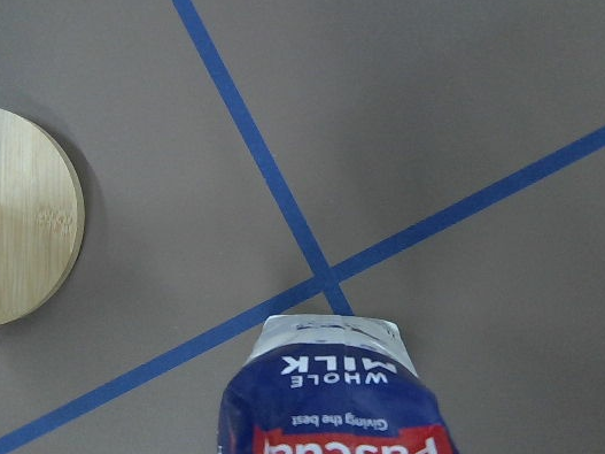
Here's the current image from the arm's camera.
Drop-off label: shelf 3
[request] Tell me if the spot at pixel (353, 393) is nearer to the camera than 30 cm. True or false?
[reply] true
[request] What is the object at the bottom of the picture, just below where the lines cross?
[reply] A package of whole milk
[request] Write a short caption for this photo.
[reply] A blue and red milk package and a round wooden piece rest on a grey surface marked with crossing blue lines.
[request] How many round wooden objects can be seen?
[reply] There is one round wooden object.
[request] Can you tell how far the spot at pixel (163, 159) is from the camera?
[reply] 30.8 cm
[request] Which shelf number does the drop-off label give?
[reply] Shelf 3
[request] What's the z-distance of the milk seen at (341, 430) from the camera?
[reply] 15.1 cm
